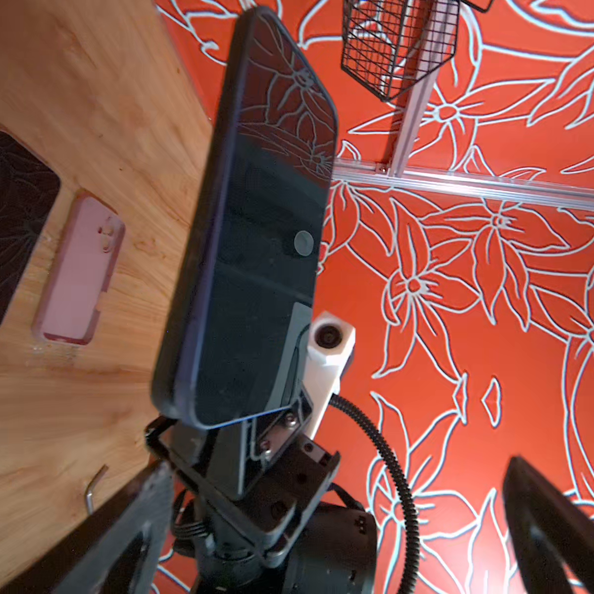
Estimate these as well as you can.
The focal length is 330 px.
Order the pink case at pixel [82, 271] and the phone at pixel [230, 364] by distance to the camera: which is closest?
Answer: The phone
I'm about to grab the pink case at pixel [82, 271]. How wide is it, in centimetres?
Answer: 6.7cm
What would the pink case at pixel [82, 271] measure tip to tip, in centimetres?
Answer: 14.9cm
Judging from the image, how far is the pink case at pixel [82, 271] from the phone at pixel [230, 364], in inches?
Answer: 13.7in
